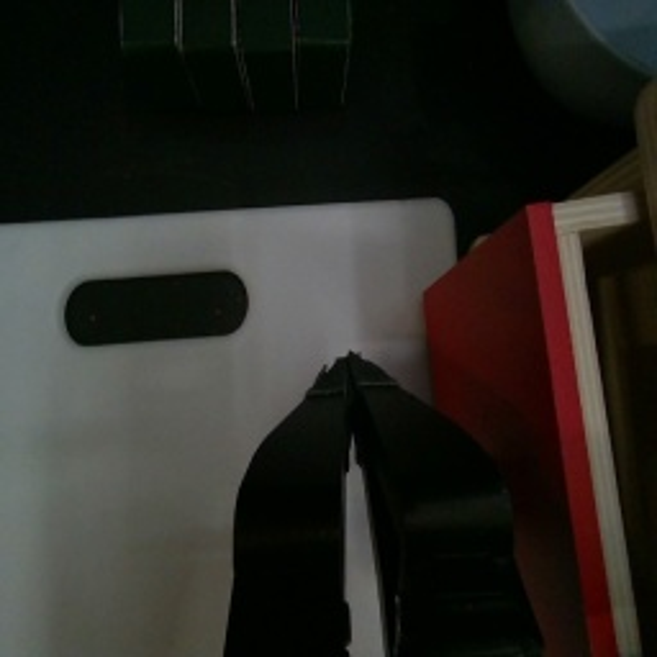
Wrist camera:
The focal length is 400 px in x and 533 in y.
Prompt: Camera distance of the white sheet at pixel (229, 437)? Reply in plain English.
Response: The depth is 17.7 cm.

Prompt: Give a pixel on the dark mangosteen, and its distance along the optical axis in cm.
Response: I don't see any dark mangosteen in this image.

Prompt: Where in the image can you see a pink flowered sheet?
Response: I can't spot any pink flowered sheet.

